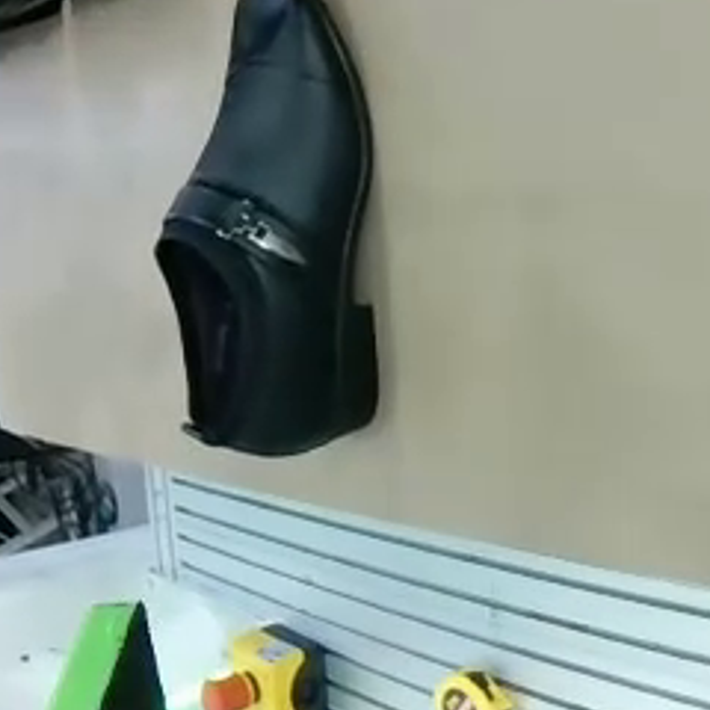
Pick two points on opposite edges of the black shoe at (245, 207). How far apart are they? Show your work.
True size ≈ 10.1 cm
Endpoints: (171, 209), (361, 205)
Size in pixels = √((361 − 171)² + (209 − 205)²) = 190 px
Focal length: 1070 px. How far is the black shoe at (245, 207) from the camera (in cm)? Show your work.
Distance from the camera = focal length × true size ÷ size in pixels = 1070 × 10.1 ÷ 190 = 56.9 cm
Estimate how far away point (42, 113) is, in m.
0.90
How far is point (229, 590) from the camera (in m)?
1.02
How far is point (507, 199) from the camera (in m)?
0.50
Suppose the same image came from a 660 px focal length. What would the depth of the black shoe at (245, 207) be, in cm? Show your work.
Distance from the camera = focal length × true size ÷ size in pixels = 660 × 10.1 ÷ 190 = 35.1 cm
